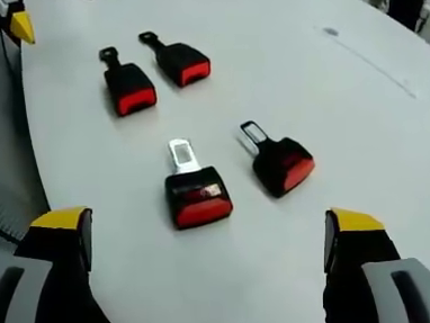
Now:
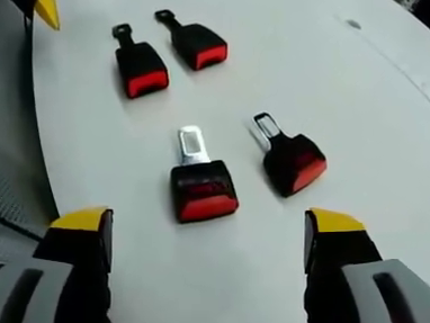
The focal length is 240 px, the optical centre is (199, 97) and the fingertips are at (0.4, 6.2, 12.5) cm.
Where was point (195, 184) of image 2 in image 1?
[189, 190]
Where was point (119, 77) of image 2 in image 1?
[109, 97]
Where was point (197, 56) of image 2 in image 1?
[182, 73]
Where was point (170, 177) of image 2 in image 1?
[165, 186]
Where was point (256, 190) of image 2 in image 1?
[248, 193]
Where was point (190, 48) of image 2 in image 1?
[175, 66]
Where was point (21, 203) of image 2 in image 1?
[22, 218]
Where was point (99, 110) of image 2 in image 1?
[91, 130]
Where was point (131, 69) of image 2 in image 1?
[119, 89]
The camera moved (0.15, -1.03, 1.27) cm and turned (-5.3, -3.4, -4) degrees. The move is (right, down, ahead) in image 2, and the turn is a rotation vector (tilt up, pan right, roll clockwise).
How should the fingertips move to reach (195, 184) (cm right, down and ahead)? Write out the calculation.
Same point in image 1: (189, 190)
Lens distortion: small
With the camera's turn undone = (189, 190) rotated by (5.3, 3.4, 4) degrees = (198, 165)
Shift in y = 165 − 184 = -19 px
Pixels from centre = 165 − 97 = 68 px
Depth = (focal length × move down − pixels from centre × move ahead) / shift = (240 × (-1.03) − 68 × 1.27) / (-19) = (-247.2 − 86.36) / (-19) = -333.56 / (-19) = 17.6 cm
Right of the camera ≈ -0.3 cm
Down from the camera ≈ 6.7 cm
From the fingertips = (right, down, depth) − fingertips = (-0.3, 6.7, 17.6) − (0.4, 6.2, 12.5) = (-0.7, 0.5, 5.1) cm
Between the fingers? no
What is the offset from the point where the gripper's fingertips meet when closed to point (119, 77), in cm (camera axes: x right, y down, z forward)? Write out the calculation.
Same point in image 1: (109, 97)
Lens distortion: small
With the camera's turn undone = (109, 97) rotated by (5.3, 3.4, 4) degrees = (125, 69)
Shift in y = 69 − 77 = -8 px, too small to triangulate
Depth by eye ≈ 28.8 cm
Right of the camera ≈ -10.0 cm
Down from the camera ≈ -2.5 cm
From the fingertips = (right, down, depth) − fingertips = (-10.0, -2.5, 28.8) − (0.4, 6.2, 12.5) = (-10.4, -8.7, 16.3) cm
Between the fingers? no
